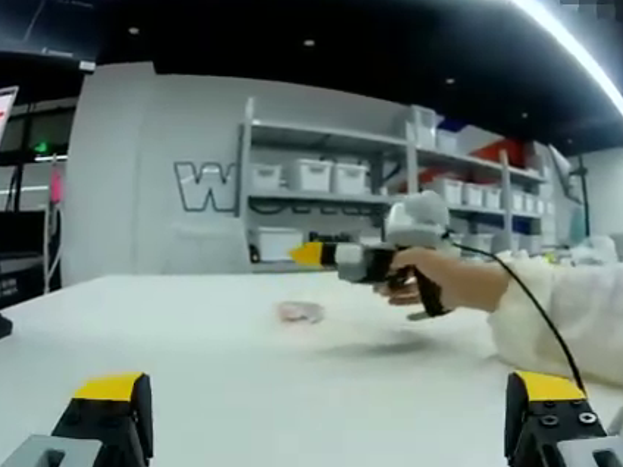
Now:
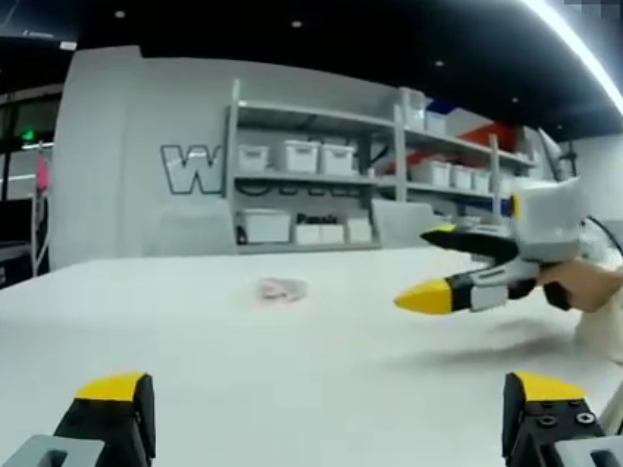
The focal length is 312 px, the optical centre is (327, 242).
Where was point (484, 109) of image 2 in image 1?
[493, 125]
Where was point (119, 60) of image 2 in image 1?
[133, 76]
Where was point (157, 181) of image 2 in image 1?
[171, 197]
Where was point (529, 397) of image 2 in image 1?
on the gripper
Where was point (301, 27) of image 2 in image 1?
[314, 45]
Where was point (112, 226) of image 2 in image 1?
[125, 242]
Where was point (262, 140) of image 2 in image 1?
[275, 158]
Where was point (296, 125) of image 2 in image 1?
[309, 144]
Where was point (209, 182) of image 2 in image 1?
[222, 200]
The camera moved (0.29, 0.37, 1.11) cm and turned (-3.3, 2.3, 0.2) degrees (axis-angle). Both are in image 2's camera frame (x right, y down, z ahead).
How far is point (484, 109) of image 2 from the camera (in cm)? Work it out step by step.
In image 1: (493, 125)
Lens distortion: too large to triangulate
Estimated depth ≈ 389.5 cm
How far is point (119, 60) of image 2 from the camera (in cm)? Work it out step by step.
In image 1: (133, 76)
Lens distortion: too large to triangulate
Estimated depth ≈ 210.2 cm
